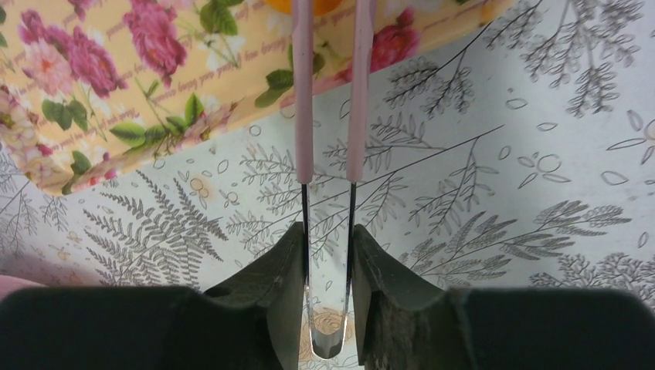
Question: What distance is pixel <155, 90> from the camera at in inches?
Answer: 7 inches

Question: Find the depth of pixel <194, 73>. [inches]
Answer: 6 inches

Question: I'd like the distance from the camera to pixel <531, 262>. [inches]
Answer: 6 inches

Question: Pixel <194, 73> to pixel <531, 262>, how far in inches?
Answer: 7 inches

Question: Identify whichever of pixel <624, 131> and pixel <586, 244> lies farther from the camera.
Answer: Pixel <586, 244>

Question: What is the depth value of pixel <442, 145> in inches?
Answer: 6 inches

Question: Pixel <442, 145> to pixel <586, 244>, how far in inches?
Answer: 3 inches

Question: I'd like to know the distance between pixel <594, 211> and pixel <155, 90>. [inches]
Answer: 8 inches

